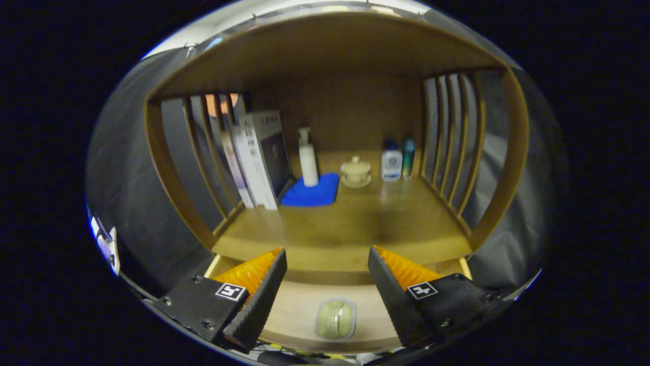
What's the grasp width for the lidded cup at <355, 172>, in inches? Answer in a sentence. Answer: Side to side, the width of the lidded cup at <355, 172> is about 3.4 in.
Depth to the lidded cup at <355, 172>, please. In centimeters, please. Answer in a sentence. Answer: Looking through the camera, the lidded cup at <355, 172> is about 44.0 cm away.
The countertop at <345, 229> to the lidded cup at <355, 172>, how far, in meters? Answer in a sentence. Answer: The distance from the countertop at <345, 229> to the lidded cup at <355, 172> is 0.186 m.
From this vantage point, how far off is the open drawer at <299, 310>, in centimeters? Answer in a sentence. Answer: The camera sees the open drawer at <299, 310> at a depth of 25.9 cm.
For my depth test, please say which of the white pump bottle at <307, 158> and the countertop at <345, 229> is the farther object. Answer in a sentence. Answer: Between the white pump bottle at <307, 158> and the countertop at <345, 229>, the more distant from the lens is the white pump bottle.
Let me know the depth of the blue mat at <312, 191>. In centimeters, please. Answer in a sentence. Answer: The blue mat at <312, 191> appears at a camera distance of 45.7 cm.
